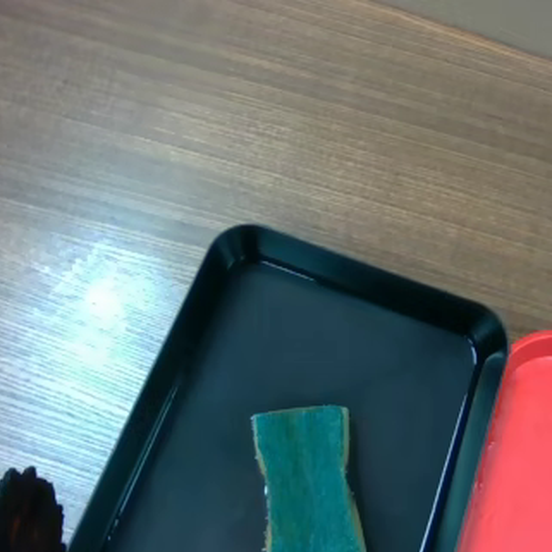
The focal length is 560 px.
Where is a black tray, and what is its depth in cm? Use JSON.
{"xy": [308, 329], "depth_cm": 35.9}
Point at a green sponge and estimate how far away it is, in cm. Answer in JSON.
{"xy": [315, 551], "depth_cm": 29.3}
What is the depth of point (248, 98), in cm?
41.7
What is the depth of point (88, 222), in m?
0.376
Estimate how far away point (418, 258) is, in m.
0.384
